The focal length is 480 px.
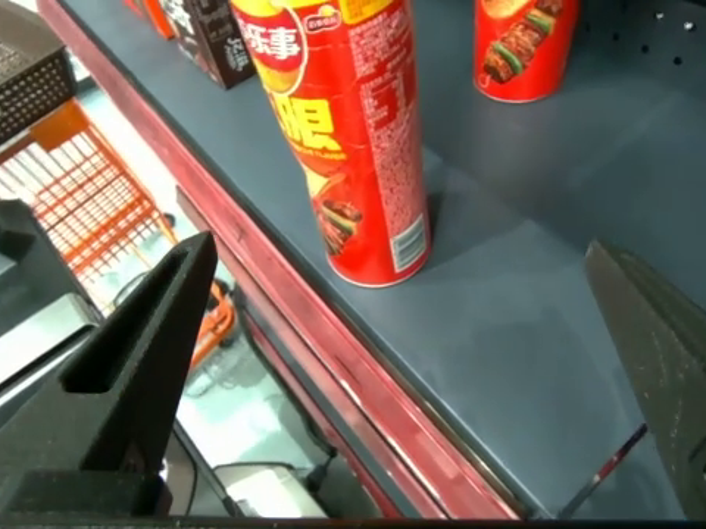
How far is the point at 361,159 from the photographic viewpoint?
22.0 cm

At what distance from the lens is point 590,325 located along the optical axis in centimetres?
25.5

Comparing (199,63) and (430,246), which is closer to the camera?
(430,246)

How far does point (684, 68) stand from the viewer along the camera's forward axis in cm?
33.0

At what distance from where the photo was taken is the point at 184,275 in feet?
0.34

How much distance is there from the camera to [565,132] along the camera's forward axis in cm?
33.4

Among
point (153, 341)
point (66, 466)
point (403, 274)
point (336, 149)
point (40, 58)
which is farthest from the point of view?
point (40, 58)

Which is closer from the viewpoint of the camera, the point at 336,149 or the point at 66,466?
the point at 66,466

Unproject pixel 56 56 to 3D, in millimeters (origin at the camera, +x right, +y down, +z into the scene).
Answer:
(-409, -289, 682)

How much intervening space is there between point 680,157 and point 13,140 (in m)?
0.80

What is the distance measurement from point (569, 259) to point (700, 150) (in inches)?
4.90

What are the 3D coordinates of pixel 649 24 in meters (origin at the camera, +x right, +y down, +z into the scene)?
(0.212, -0.172, 0.333)

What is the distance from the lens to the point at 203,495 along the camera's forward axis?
36.8cm

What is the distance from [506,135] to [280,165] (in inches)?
6.83

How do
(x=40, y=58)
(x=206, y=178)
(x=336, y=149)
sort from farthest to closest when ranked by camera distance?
(x=40, y=58) → (x=206, y=178) → (x=336, y=149)

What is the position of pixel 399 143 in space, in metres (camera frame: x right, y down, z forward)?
(0.022, -0.056, 0.221)

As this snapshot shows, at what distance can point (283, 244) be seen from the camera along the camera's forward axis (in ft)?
1.12

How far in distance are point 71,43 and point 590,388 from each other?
2.236ft

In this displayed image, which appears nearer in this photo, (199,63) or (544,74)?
(544,74)

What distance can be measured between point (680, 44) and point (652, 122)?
2.32 inches

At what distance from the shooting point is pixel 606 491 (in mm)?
213

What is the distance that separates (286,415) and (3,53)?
34.80 inches

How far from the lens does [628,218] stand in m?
0.29
